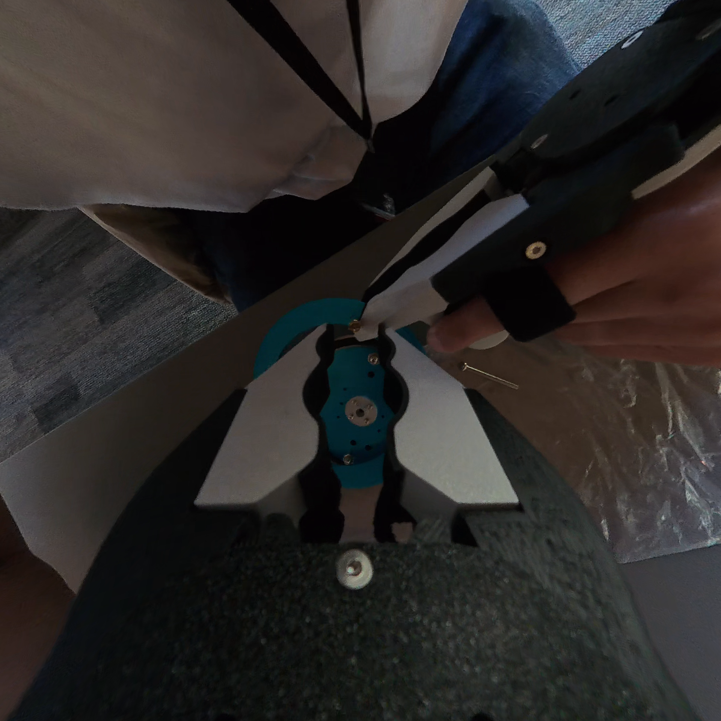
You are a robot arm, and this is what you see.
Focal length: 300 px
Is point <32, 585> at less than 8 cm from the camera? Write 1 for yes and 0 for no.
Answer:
0
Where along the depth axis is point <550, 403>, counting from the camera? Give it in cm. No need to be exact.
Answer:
It's roughly 19 cm from the lens.
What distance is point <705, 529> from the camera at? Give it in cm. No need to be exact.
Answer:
It's roughly 18 cm from the lens.
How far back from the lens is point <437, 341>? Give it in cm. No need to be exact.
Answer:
Point <437, 341> sits about 15 cm away.
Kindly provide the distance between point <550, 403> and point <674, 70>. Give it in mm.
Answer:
It's about 157 mm.
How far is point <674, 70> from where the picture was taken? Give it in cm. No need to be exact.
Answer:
Estimated at 8 cm.
